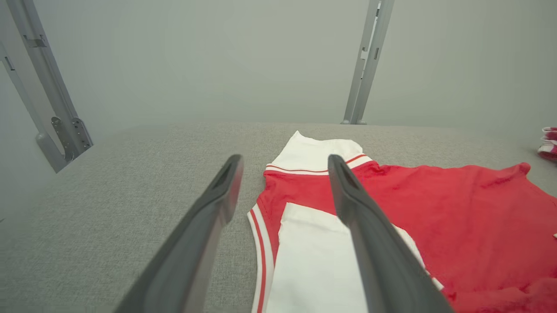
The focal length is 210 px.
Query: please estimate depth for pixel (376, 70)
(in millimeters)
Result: Looks like 728 millimeters.
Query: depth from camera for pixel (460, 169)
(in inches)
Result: The camera is 12.7 inches from pixel (460, 169).
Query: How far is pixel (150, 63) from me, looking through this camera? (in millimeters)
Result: Around 660 millimeters.
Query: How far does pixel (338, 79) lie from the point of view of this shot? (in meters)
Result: Depth: 0.734 meters.
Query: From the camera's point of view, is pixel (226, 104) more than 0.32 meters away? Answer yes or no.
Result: yes
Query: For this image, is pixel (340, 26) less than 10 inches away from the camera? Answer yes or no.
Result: no
